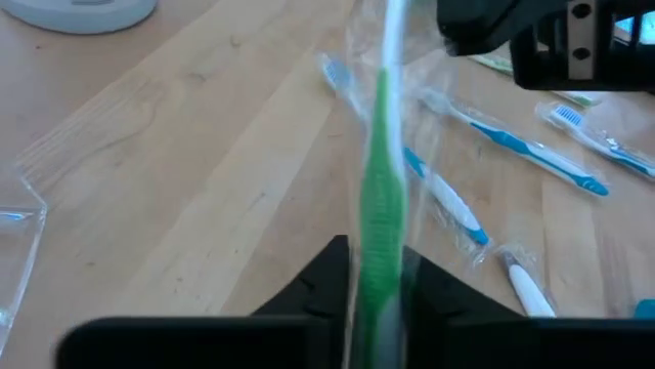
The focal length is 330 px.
Measured from the camera, point column 129, row 126 is 8.2 inches away.
Relative to the camera, point column 130, row 153 sits at a depth of 7.8 inches.
The segment joining point column 129, row 126 and point column 225, row 196 has a length of 3.1 inches.
Seen from the camera, point column 436, row 196 lies at a depth of 9.4 inches.
The depth of point column 438, row 305 is 2.4 inches.
Of point column 85, row 39 and point column 86, row 228, the camera is farther from point column 85, row 39.
Seen from the camera, point column 225, row 196 lies at a depth of 7.9 inches.
